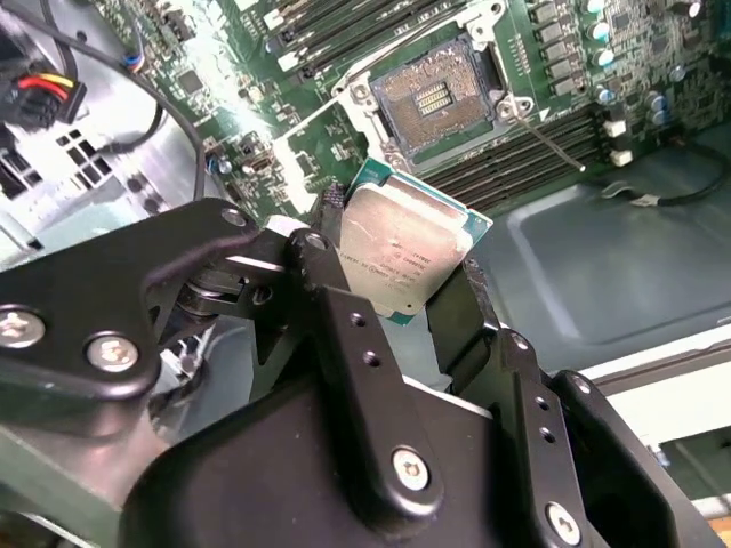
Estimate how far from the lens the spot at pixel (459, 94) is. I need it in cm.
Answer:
25.9
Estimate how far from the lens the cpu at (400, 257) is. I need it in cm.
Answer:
15.1
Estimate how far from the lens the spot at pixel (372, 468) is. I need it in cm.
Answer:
6.1
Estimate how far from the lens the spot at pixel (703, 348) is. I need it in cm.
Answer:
17.1
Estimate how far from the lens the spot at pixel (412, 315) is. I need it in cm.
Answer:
16.6
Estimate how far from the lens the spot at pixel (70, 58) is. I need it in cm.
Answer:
23.8
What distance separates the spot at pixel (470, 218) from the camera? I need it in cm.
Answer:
15.3
